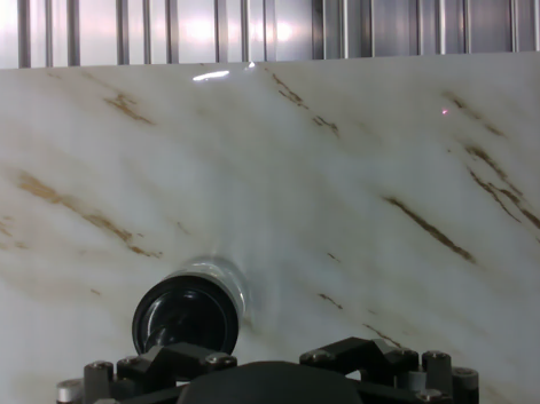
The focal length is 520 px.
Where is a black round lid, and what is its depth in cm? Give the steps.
Pixel: (186, 309)
Opposite edges: (134, 314), (236, 314)
Span in the image = 236 − 134 = 102 px
Actual span ≈ 6.3 cm
Depth = focal length × actual span ÷ span in the image = 520 × 6.3 ÷ 102 = 32.1 cm
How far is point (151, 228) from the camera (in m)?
0.43
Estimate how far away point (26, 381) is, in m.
0.43
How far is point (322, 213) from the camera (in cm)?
43.1
